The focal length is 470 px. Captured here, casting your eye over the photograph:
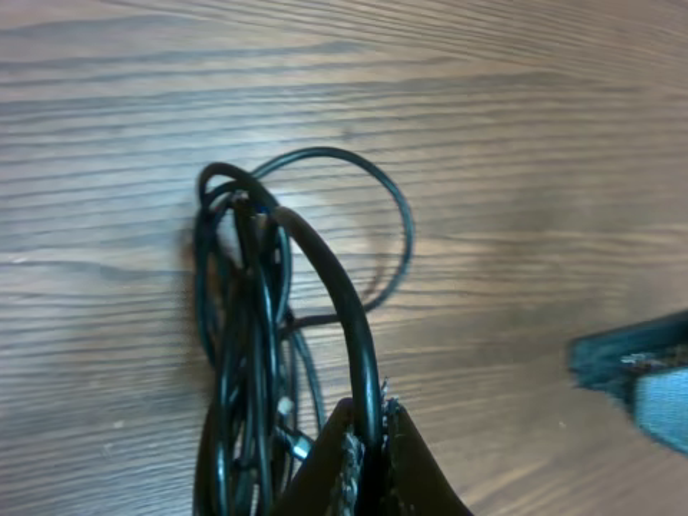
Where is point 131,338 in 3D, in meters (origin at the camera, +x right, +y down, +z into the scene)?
(-0.102, 0.039, 0.232)

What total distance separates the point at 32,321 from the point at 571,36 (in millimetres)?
397

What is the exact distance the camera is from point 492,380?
30.7cm

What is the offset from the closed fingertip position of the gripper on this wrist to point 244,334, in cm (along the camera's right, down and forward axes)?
(-4.0, -0.8, 6.7)

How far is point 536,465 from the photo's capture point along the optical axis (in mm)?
317

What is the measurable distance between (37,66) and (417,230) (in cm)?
21.2

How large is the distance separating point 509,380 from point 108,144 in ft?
0.912

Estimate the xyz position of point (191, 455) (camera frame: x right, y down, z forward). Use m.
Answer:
(-0.076, 0.099, 0.239)

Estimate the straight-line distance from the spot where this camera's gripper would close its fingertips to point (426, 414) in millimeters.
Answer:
208

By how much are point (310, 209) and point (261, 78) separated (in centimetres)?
7.7

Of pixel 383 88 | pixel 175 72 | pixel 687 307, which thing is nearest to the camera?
pixel 175 72

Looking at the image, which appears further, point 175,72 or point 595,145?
point 595,145

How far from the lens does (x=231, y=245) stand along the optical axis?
248 mm

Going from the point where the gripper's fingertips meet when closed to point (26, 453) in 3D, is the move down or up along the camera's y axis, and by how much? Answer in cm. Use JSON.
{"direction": "down", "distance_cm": 5.3}

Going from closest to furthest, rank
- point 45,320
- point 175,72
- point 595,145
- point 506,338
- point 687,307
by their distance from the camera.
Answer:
1. point 45,320
2. point 175,72
3. point 506,338
4. point 595,145
5. point 687,307

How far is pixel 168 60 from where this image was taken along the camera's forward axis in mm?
244

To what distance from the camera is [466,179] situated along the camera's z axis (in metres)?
0.307

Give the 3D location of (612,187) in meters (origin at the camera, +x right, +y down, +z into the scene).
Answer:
(0.216, -0.057, 0.358)

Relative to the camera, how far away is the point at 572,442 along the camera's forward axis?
330 mm

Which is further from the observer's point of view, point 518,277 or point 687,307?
point 687,307

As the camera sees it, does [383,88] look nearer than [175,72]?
No

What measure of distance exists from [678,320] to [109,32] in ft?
0.978

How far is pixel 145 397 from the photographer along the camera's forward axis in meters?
0.233

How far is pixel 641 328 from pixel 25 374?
27.4 centimetres

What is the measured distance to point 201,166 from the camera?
248 millimetres

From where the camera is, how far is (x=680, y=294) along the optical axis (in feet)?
1.252

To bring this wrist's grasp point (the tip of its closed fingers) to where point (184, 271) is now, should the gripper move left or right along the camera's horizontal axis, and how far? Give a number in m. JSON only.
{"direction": "left", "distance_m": 0.086}
